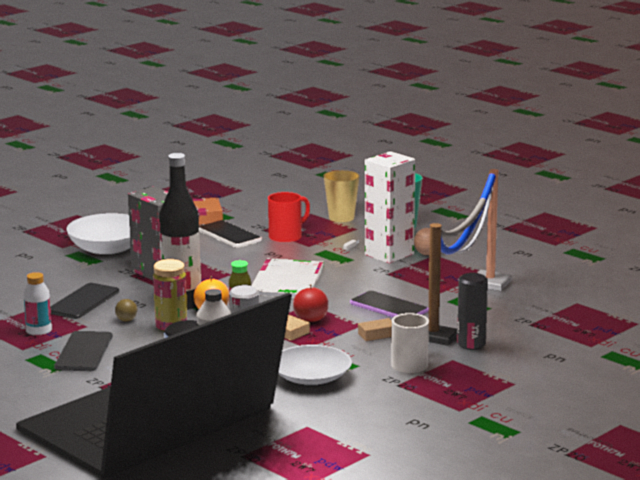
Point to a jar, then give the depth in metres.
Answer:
(169, 293), 3.199 metres

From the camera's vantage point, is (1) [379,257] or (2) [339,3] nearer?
(1) [379,257]

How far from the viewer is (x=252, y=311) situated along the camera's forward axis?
9.078 ft

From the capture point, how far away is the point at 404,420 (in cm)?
288.7

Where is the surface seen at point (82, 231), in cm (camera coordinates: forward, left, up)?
(367.6, 50.5, 1.8)

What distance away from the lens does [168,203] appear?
327.2cm

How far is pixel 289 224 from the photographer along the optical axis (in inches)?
144.17

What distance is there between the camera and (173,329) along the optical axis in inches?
124.37

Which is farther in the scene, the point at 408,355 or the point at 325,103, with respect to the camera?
the point at 325,103

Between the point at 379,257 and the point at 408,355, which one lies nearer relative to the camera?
the point at 408,355

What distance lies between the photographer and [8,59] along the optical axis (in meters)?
5.110

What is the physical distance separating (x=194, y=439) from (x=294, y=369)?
310 mm

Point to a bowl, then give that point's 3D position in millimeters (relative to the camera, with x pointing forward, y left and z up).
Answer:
[101,233], at (3695, 467, 14)

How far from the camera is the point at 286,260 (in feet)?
11.635

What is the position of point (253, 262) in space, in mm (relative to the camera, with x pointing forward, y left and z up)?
(3565, 137, -46)

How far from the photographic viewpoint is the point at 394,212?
3525mm

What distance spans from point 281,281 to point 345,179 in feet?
1.489

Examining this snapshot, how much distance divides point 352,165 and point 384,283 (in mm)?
754

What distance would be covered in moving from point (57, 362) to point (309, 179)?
1.126m
